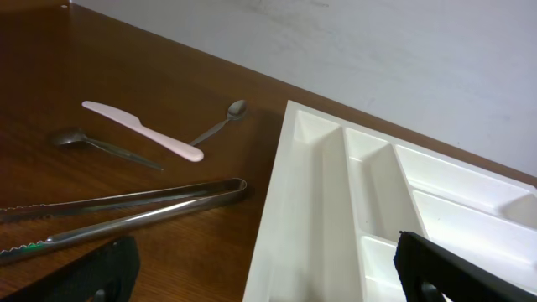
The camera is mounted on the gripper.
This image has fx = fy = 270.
required lateral move for the spoon located at column 237, row 108: left
jaw tips to the spoon located at column 237, row 108 forward along the tool axis (cm): 37.6
